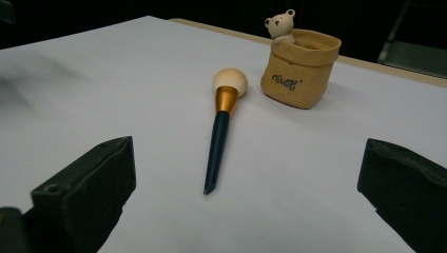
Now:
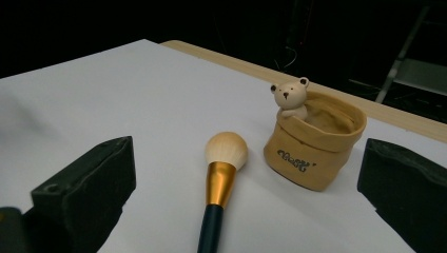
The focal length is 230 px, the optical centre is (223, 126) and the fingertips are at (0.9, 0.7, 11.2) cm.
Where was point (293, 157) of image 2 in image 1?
[284, 78]
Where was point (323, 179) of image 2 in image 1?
[309, 95]
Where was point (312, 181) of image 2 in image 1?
[300, 99]
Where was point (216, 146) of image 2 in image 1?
[222, 75]
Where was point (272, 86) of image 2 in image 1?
[266, 21]
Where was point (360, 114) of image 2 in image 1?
[336, 42]
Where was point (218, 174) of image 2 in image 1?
[224, 92]
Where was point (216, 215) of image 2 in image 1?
[224, 119]
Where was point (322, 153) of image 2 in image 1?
[306, 69]
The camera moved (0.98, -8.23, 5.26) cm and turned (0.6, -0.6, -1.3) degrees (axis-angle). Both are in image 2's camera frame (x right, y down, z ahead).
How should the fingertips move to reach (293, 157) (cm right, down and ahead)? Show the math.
Match in image 1: (284, 78)
Lens distortion: small
Without the rotation = (284, 78) rotated by (-0.6, 0.6, 1.3) degrees = (288, 82)
Shift in y = 82 - 157 = -75 px
Pixels from centre = 82 - 126 = -44 px
Depth = (focal length * move down - pixels from centre * move ahead) / shift = (230 * (-8.23) - (-44) * 5.26) / (-75) = (-1892.9 - (-231.44)) / (-75) = -1661.46 / (-75) = 22.2 cm
Right of the camera = (x - centre x) * depth / focal length = (293 - 223) * 22.2 / 230 = 6.8 cm
Down from the camera = (y - centre y) * depth / focal length = (157 - 126) * 22.2 / 230 = 3.0 cm
Offset = (right, down, depth) - fingertips = (6.8, 3.0, 22.2) - (0.9, 0.7, 11.2) = (5.9, 2.3, 11.0) cm
Would the fingertips close on that exact spot? no
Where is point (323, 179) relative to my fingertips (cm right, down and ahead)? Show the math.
Match in image 1: (309, 95)
Lens distortion: small
Without the rotation = (309, 95) rotated by (-0.6, 0.6, 1.3) degrees = (312, 99)
Shift in y = 99 - 179 = -80 px
Pixels from centre = 99 - 126 = -27 px
Depth = (focal length * move down - pixels from centre * move ahead) / shift = (230 * (-8.23) - (-27) * 5.26) / (-80) = (-1892.9 - (-142.02)) / (-80) = -1750.88 / (-80) = 21.9 cm
Right of the camera = (x - centre x) * depth / focal length = (323 - 223) * 21.9 / 230 = 9.5 cm
Down from the camera = (y - centre y) * depth / focal length = (179 - 126) * 21.9 / 230 = 5.0 cm
Offset = (right, down, depth) - fingertips = (9.5, 5.0, 21.9) - (0.9, 0.7, 11.2) = (8.6, 4.3, 10.7) cm
Would the fingertips close on that exact spot? no
